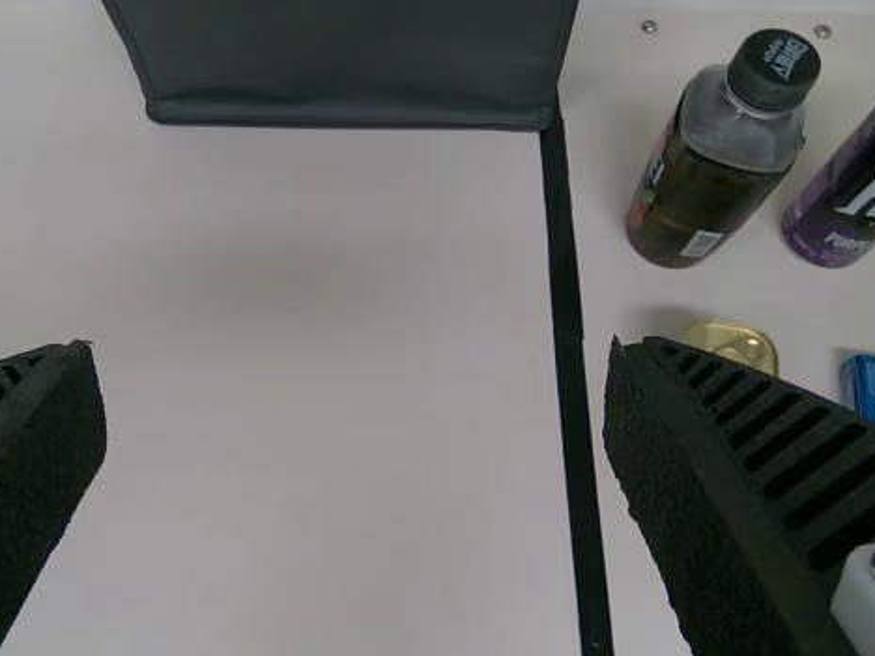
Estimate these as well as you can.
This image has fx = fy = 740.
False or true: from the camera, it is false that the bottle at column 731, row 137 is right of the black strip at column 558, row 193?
false
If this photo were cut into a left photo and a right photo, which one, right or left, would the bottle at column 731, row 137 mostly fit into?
right
